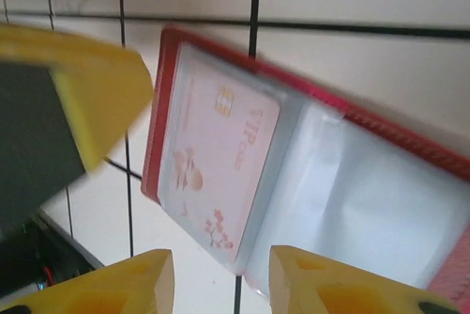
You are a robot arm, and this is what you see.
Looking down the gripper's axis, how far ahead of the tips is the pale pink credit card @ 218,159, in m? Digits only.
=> 0.080
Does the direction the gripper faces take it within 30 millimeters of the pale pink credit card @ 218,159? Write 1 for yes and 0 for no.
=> 1
